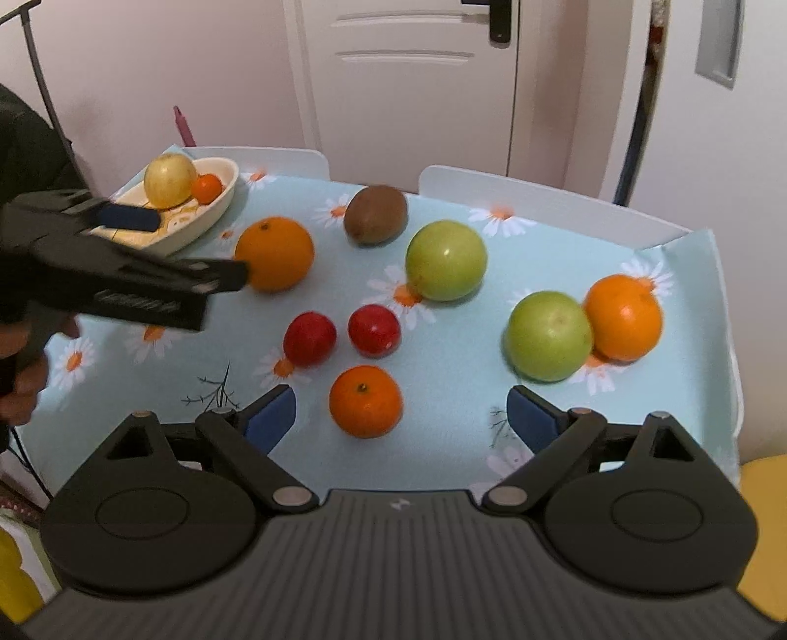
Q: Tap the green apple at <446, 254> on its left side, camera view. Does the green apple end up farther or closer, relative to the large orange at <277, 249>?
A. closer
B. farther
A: B.
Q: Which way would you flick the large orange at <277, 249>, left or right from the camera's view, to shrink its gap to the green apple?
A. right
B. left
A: A.
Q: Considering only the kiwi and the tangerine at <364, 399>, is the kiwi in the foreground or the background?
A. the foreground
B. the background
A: B.
